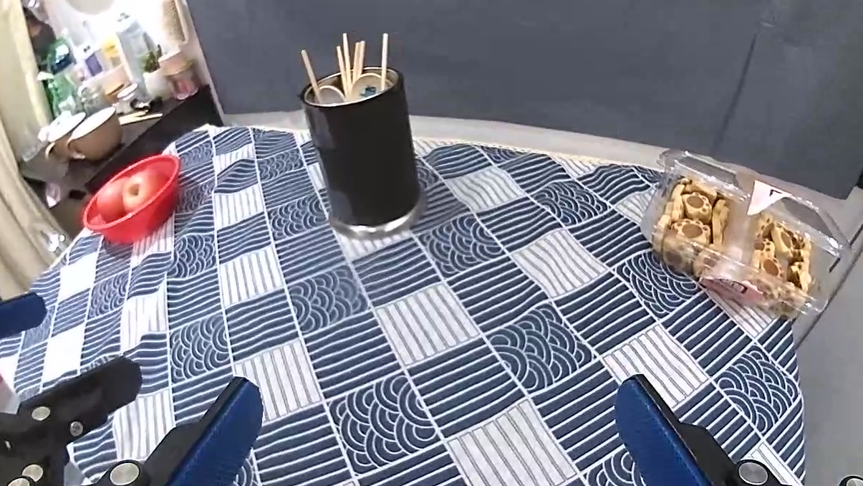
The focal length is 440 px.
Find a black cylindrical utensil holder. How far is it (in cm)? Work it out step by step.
Pixel: (364, 144)
Edges: (321, 165), (413, 147)
Size in pixels = √((413 − 321)² + (165 − 147)²) = 94 px
Physical size ≈ 9.7 cm
Depth = focal length × physical size / size in pixels = 440 × 9.7 / 94 = 45.4 cm
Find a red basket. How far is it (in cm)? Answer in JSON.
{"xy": [153, 212], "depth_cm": 52.3}
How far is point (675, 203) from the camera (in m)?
0.417
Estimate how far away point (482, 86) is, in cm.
59.8
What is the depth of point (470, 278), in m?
0.430
